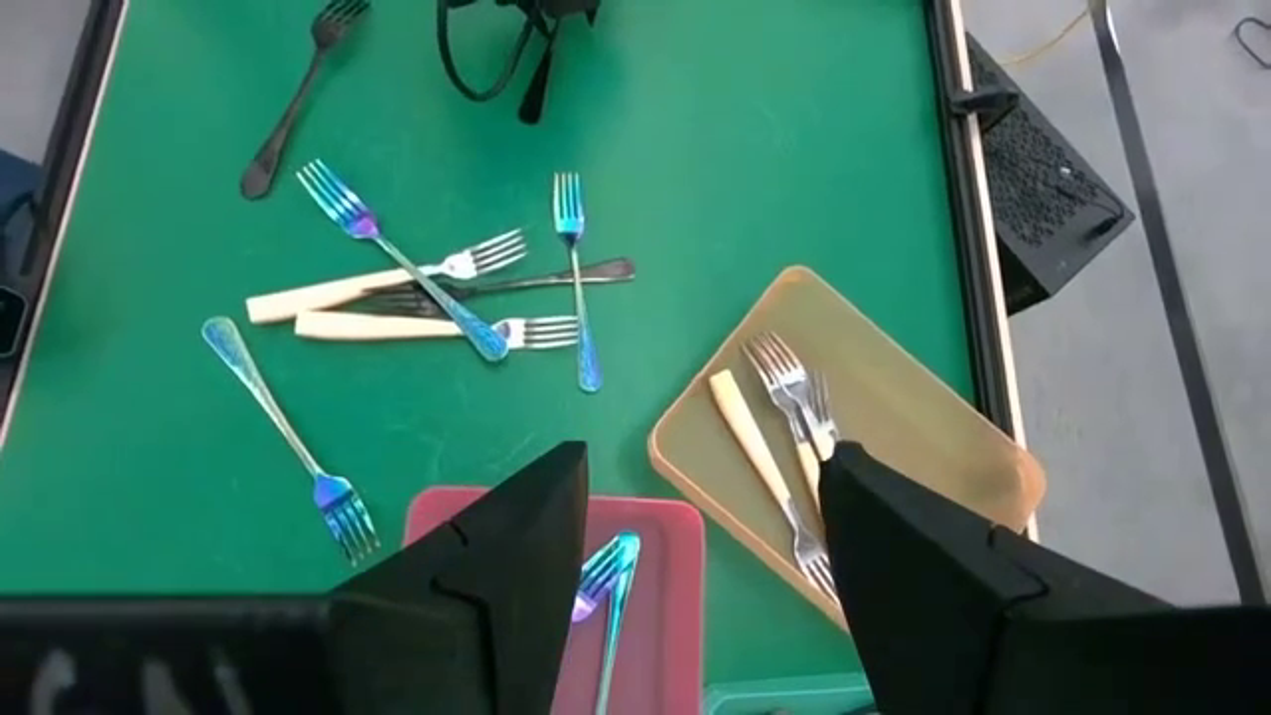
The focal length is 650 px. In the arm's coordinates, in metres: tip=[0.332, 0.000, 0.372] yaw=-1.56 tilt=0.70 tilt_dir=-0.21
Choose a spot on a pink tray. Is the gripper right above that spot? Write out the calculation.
Pink tray: pixel (660, 644)
Where the gripper would land: (565, 551)
Offset right in the picture ≈ 0.069 m
Offset up in the picture ≈ -0.064 m
Picture right, in the arm's axes = (cos(yaw), sin(yaw)) = (cos(-1.56), sin(-1.56)) = (0.011, -1.000)
Picture up, in the arm's axes = (-sin(yaw), cos(yaw)) = (1.000, 0.011)
Move = offset right * picture right + offset up * picture up = 0.069 * (0.011, -1.000) + (-0.064) * (1.000, 0.011) = (-0.063, -0.070) m
New position = tip + move = (0.332, 0.000) + (-0.063, -0.070) = (0.269, -0.070) m
Distance to move = sqrt((-0.063)^2 + (-0.070)^2) = 0.094 m
Lined up (within 0.02 m)? 0.094 >= 0.02, so no
